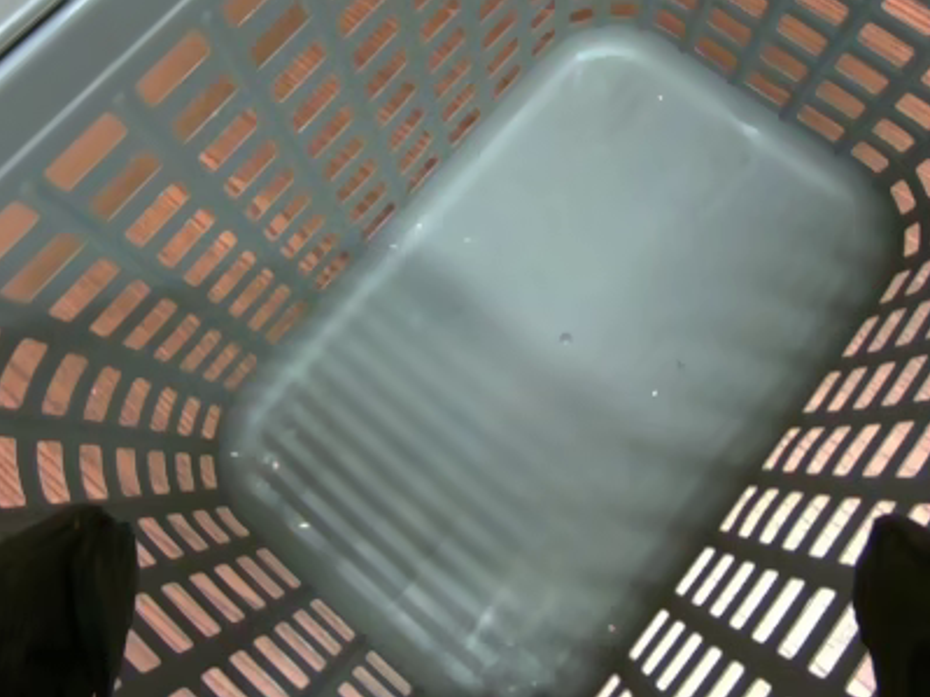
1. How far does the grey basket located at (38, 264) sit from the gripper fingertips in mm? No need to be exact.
around 164 mm
